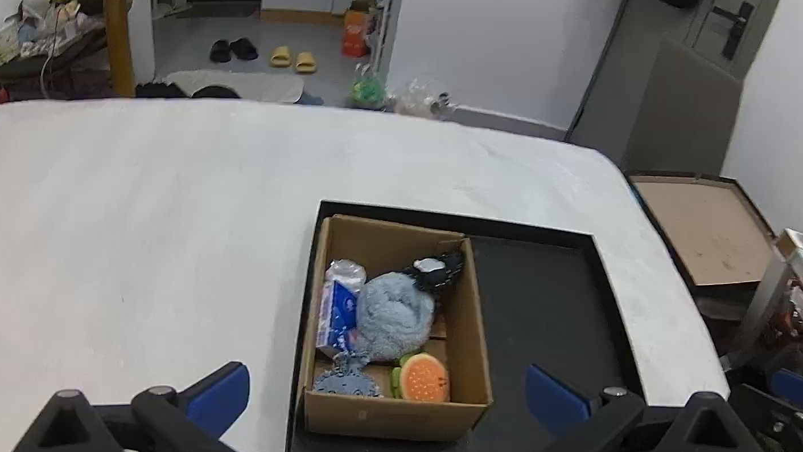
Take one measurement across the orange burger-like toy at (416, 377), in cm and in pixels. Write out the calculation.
Physical span ~ 5.3 cm
Opposite edges: (391, 377), (448, 377)
Span in pixels = 448 - 391 = 57 px
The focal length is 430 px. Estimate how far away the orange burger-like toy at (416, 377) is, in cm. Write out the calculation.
Depth = focal length * physical span / span in pixels = 430 * 5.3 / 57 = 40.0 cm
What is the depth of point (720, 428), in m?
0.067
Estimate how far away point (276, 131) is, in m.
0.711
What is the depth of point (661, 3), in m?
1.102
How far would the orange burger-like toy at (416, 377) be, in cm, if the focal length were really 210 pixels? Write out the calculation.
Depth = focal length * physical span / span in pixels = 210 * 5.3 / 57 = 19.5 cm
